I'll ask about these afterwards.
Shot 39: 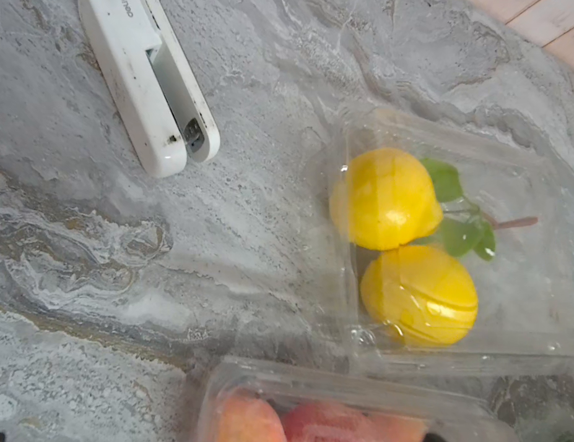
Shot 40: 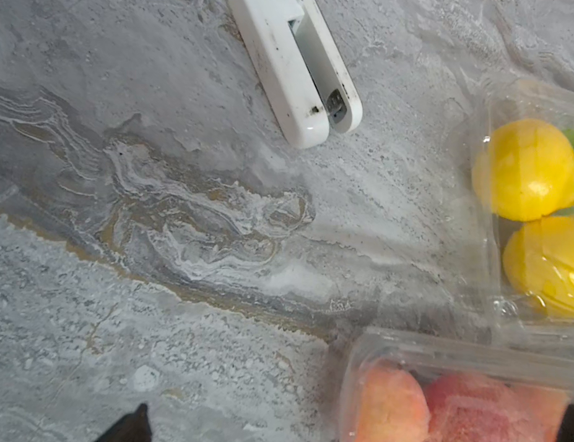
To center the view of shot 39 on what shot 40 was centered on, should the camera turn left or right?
left
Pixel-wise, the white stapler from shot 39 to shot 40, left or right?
right
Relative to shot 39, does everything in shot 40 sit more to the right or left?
right
